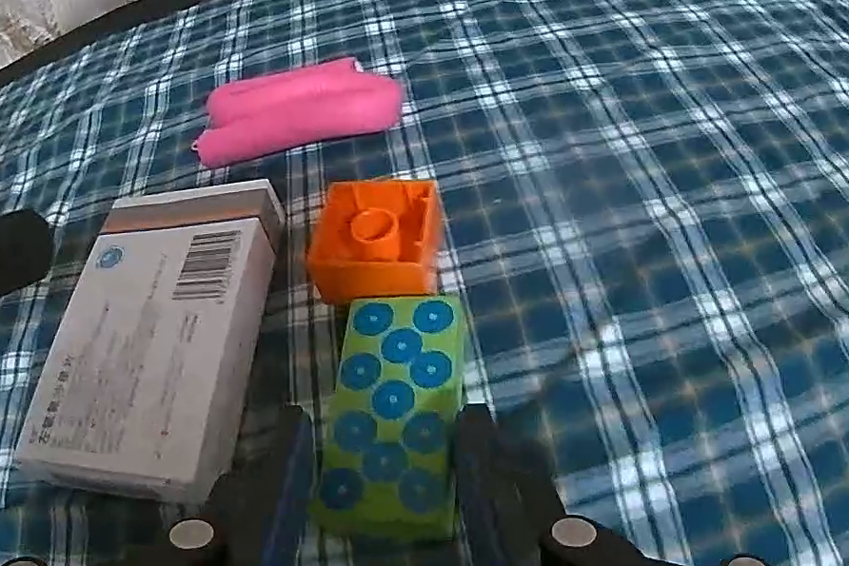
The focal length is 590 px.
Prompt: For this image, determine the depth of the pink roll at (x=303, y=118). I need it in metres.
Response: Looks like 0.208m.

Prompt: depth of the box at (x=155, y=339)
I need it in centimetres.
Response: Close to 15.1cm.

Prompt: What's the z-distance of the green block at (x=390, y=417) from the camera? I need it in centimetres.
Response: Somewhere near 13.0cm.

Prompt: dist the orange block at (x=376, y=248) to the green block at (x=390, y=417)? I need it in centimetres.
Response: roughly 4.4cm

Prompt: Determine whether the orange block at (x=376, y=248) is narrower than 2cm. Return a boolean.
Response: false

